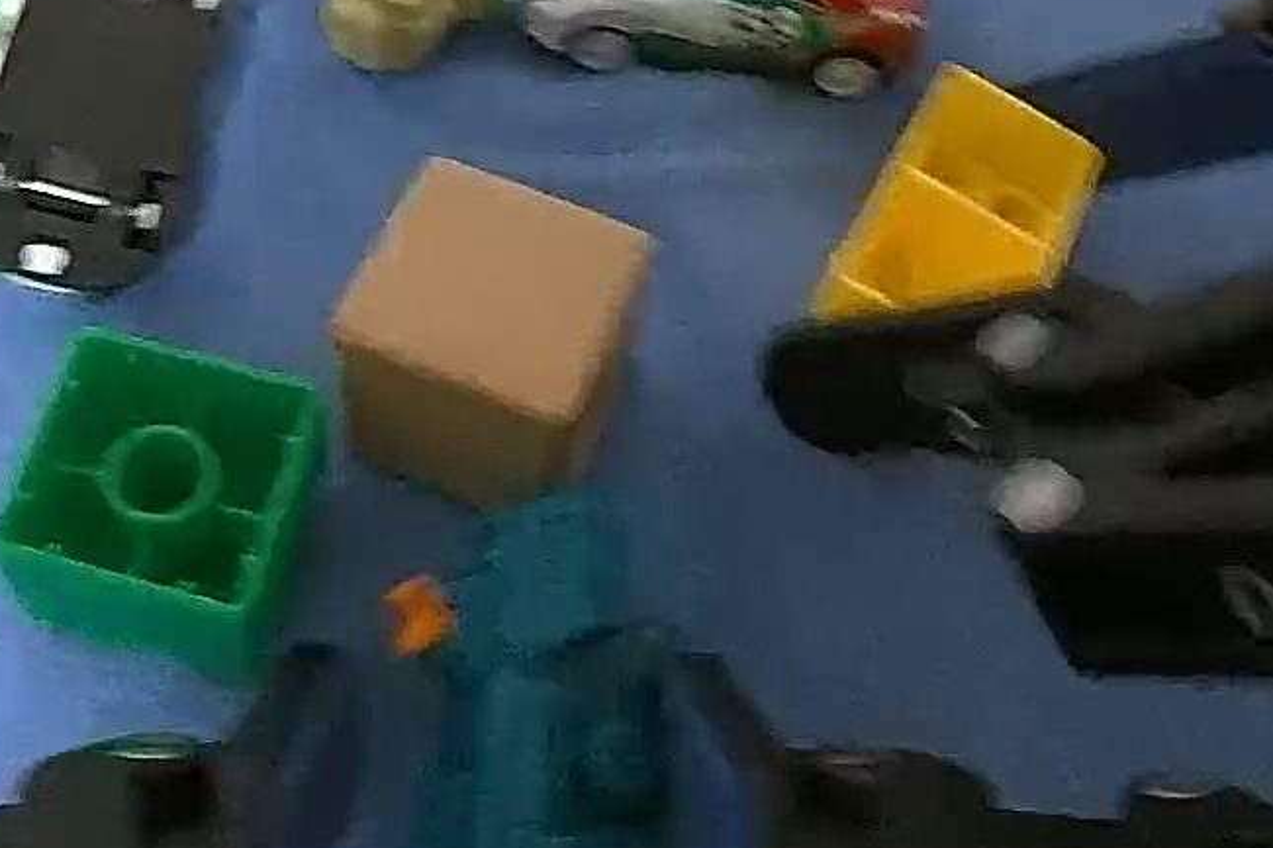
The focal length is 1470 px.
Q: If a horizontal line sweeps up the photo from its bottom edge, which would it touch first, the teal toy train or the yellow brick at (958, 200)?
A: The teal toy train.
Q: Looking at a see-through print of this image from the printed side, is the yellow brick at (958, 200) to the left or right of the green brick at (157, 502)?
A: Right.
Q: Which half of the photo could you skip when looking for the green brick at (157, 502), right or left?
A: Right.
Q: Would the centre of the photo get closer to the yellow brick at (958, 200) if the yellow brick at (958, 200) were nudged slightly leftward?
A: Yes.
